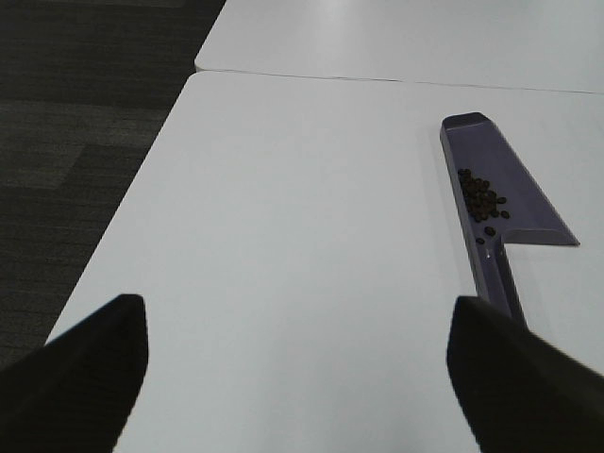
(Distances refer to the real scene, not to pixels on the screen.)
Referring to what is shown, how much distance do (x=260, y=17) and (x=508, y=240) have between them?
58.1 centimetres

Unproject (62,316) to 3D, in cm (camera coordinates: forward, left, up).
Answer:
(42.2, 21.3, -9.9)

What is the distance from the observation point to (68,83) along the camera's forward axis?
77.64 inches

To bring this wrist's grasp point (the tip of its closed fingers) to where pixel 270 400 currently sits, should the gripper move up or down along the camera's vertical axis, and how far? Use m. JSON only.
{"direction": "down", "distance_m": 0.121}

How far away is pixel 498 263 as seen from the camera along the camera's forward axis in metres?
0.45

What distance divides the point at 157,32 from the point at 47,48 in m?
0.50

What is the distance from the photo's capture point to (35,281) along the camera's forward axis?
1.28 metres

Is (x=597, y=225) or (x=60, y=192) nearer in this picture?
(x=597, y=225)

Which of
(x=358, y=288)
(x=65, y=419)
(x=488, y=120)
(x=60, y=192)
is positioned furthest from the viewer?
(x=60, y=192)

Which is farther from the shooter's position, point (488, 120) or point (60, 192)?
point (60, 192)

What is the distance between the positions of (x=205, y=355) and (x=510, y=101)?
52.2 centimetres

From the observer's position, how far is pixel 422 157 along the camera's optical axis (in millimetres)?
570

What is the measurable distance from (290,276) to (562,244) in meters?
0.28

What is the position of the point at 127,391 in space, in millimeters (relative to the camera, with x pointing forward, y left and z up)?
(108, 40, -43)

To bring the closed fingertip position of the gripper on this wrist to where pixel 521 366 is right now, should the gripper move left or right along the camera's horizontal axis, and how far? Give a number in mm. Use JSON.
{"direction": "right", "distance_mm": 42}

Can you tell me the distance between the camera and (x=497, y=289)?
1.420 ft

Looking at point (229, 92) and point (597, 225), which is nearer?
point (597, 225)

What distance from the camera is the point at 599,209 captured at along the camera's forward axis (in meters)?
0.51

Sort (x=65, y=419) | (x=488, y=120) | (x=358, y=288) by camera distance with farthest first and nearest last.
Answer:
1. (x=488, y=120)
2. (x=358, y=288)
3. (x=65, y=419)

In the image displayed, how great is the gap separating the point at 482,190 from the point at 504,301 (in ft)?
0.50

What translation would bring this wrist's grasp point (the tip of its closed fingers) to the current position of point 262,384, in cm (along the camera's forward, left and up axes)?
(25.7, 3.0, -11.2)

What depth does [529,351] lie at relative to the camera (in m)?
0.09

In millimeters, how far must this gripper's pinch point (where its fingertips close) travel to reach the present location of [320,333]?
299

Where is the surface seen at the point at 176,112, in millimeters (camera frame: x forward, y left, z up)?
(634, 167, 127)

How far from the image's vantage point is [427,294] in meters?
0.43

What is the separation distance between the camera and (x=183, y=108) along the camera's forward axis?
64.3 centimetres

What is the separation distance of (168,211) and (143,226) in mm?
30
